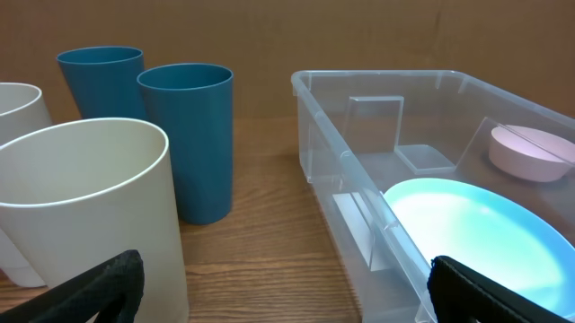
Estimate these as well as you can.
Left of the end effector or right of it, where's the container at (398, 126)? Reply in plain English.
Right for the container at (398, 126).
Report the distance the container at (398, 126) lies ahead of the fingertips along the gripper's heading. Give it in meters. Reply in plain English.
Roughly 0.371 m ahead of the tips.
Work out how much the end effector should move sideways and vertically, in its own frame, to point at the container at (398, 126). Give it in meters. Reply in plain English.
Move 0.174 m right and 0.080 m down.
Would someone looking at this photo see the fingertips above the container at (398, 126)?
No.
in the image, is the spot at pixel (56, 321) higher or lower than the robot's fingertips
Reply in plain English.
The spot at pixel (56, 321) is lower in the image.
